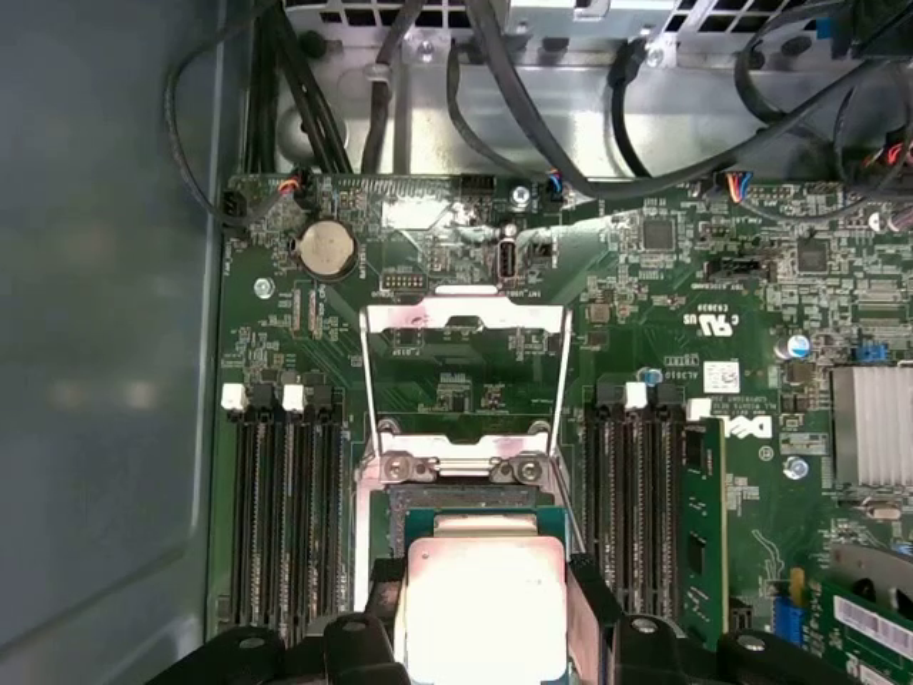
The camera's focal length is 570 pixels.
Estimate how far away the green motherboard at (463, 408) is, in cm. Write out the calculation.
Physical size ≈ 21.2 cm
Opposite edges: (234, 407), (832, 412)
Size in the image = √((832 - 234)² + (412 - 407)²) = 598 px
Depth = focal length · physical size / size in the image = 570 · 21.2 / 598 = 20.2 cm
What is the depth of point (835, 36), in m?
0.172
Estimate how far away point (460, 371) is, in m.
0.206
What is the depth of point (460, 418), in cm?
20.5
